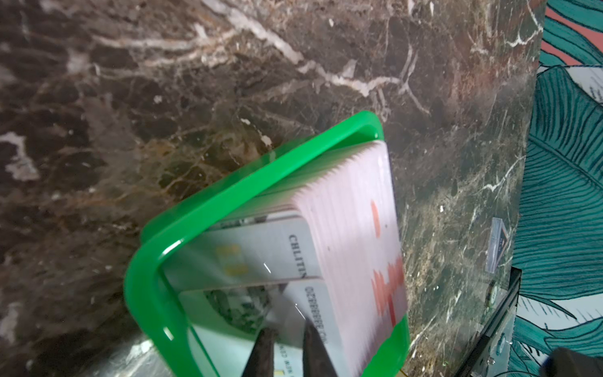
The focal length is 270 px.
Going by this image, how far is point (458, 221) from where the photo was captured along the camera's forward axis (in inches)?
11.83

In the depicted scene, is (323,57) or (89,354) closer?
(89,354)

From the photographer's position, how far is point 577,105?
472 mm

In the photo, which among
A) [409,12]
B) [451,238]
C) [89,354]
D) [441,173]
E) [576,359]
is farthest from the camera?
[451,238]

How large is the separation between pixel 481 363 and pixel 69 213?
20.51 inches

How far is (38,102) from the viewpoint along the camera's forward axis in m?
0.068

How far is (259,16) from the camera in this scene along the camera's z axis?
109 millimetres

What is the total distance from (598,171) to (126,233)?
2.164ft

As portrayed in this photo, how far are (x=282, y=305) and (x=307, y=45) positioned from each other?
106 mm

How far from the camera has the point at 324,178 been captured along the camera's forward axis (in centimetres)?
8.6

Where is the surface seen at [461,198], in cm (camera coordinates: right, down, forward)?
(16.5, 1.0, 29.3)

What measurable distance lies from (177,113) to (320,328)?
0.279 ft

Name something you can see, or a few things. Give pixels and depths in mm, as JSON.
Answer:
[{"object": "chip card", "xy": [262, 250], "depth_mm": 81}]

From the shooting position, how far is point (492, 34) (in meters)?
0.288

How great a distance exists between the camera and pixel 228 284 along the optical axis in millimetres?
87

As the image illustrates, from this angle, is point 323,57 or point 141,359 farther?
point 323,57

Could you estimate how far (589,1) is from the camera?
441mm

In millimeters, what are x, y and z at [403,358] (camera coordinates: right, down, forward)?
(54, 86, 151)
